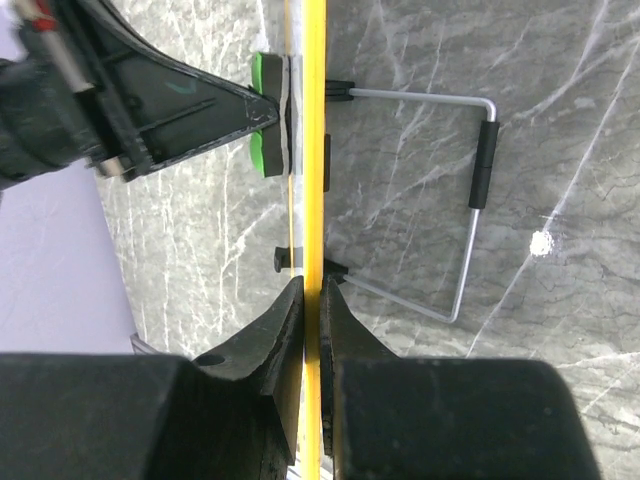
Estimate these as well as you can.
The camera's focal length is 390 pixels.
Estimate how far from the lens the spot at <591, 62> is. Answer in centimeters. That's 19.1 centimeters.
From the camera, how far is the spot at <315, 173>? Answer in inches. Roughly 4.4 inches from the viewpoint.
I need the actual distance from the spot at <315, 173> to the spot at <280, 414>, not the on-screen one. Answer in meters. Approximately 0.067 meters.
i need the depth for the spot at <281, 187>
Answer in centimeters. Roughly 36.4 centimeters from the viewpoint.
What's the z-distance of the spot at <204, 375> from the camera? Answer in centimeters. Estimated at 4.0 centimeters.
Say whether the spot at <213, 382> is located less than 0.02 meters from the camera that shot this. No.
